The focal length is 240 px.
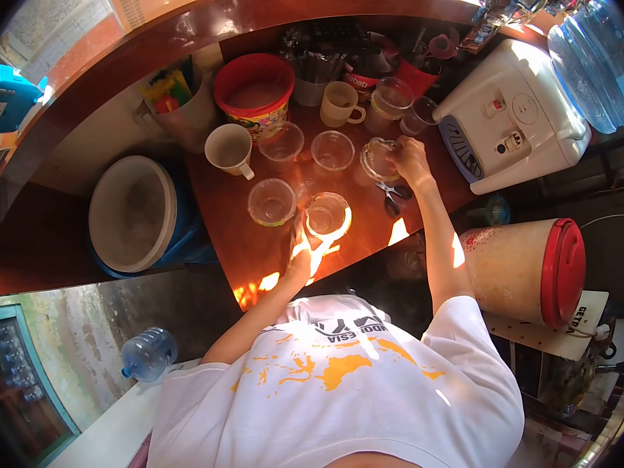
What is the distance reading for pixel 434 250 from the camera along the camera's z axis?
0.370 m

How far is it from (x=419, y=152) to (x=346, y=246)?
27.8cm

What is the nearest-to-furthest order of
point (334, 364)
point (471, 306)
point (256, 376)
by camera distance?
point (256, 376), point (334, 364), point (471, 306)

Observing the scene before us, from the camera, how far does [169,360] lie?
1087 millimetres

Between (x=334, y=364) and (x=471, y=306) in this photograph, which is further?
(x=471, y=306)

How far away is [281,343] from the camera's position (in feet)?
0.890

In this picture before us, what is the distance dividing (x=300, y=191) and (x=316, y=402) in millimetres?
454

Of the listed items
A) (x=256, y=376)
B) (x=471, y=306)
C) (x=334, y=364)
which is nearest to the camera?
(x=256, y=376)

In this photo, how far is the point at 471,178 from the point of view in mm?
582

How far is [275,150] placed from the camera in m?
0.543

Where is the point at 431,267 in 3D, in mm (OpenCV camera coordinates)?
(208, 60, 381)

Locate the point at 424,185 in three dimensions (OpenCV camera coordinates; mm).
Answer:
(188, -81, 364)

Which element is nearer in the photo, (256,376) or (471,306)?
(256,376)

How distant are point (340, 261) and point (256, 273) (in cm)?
19.9

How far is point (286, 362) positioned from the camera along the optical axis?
0.798 feet

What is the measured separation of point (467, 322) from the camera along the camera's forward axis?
253 millimetres

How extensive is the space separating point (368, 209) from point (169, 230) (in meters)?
0.491

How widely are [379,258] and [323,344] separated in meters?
0.886

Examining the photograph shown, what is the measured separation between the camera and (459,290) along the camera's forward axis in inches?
12.87

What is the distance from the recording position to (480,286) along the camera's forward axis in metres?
0.467

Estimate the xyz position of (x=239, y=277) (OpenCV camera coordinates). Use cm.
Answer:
(-16.7, 10.1, 53.3)

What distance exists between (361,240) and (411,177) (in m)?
0.230
